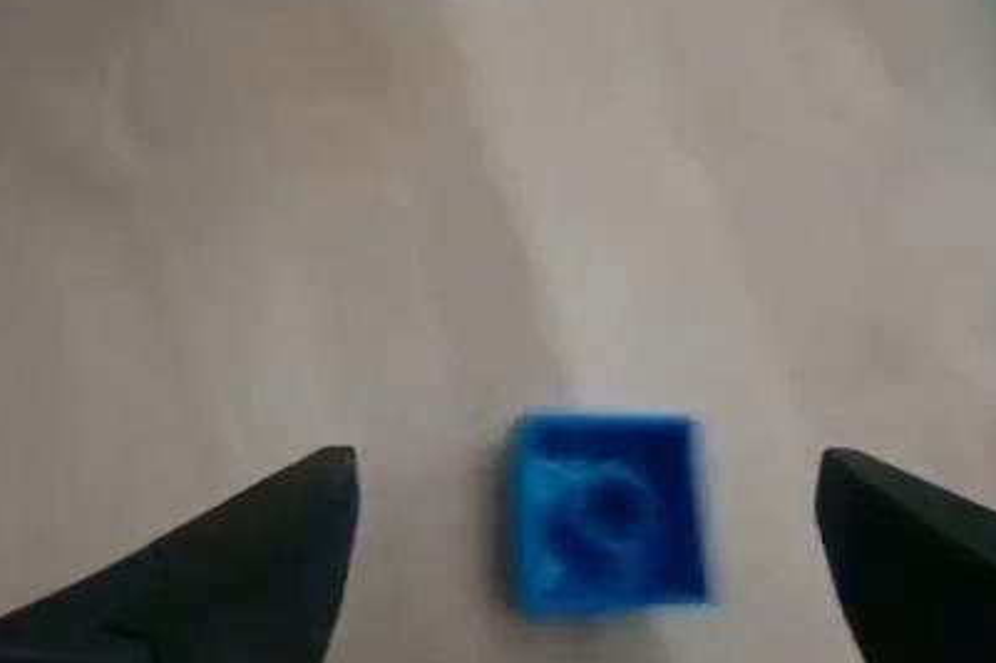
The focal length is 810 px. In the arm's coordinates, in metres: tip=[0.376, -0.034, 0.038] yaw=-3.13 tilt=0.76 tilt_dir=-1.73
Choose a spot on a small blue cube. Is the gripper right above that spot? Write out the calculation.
Small blue cube: at (609, 512)
Where the gripper would land: (552, 509)
Offset right in the image ≈ 0.010 m
Offset up in the image ≈ 0.000 m
Image right, in the arm's axes = (cos(yaw), sin(yaw)) = (cos(-3.13), sin(-3.13)) = (-1.000, -0.012)
Image up, in the arm's axes = (-sin(yaw), cos(yaw)) = (0.012, -1.000)
Move = offset right × image right + offset up × image up = 0.010 × (-1.000, -0.012) + 0.000 × (0.012, -1.000) = (-0.010, 0.000) m
New position = tip + move = (0.376, -0.034) + (-0.010, 0.000) = (0.366, -0.034) m
Length of the move = √((-0.010)² + 0.000²) = 0.010 m
Lined up (within 0.02 m)? 0.010 < 0.02, so yes
